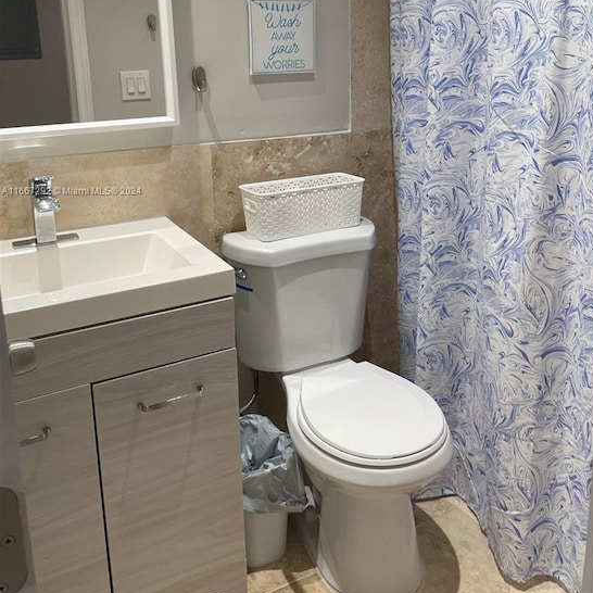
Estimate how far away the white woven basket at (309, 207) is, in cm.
201.4
